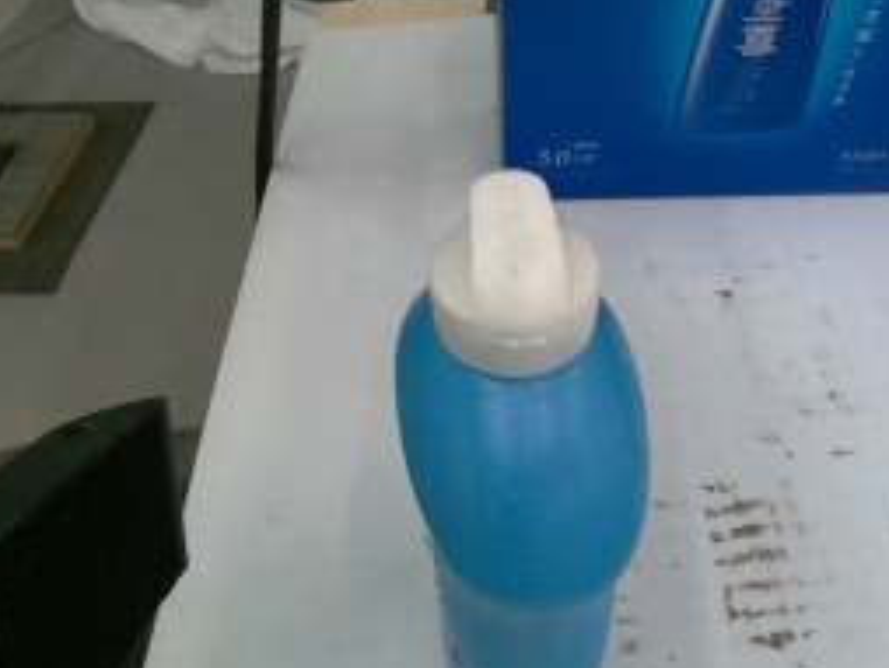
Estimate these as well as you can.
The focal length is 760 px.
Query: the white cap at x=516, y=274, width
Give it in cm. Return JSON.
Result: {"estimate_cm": 3.1}
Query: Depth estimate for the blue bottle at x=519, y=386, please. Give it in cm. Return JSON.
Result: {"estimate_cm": 14.6}
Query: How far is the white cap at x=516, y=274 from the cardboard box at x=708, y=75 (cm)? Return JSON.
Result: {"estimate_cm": 30.1}
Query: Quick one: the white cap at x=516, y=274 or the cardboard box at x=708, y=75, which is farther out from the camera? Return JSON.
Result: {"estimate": "cardboard box"}
